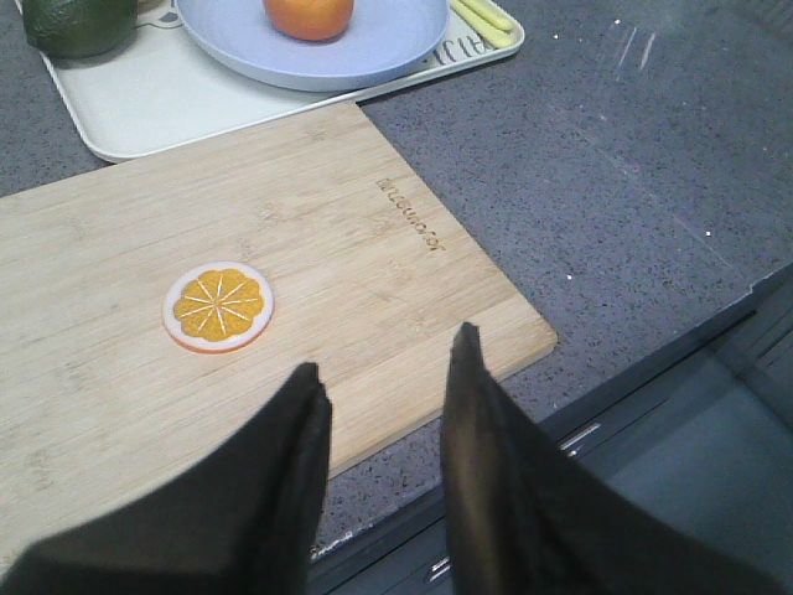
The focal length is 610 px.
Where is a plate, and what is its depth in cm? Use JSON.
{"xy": [389, 36], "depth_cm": 53.4}
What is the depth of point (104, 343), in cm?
31.0
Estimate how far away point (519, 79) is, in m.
0.518
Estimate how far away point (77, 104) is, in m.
0.436
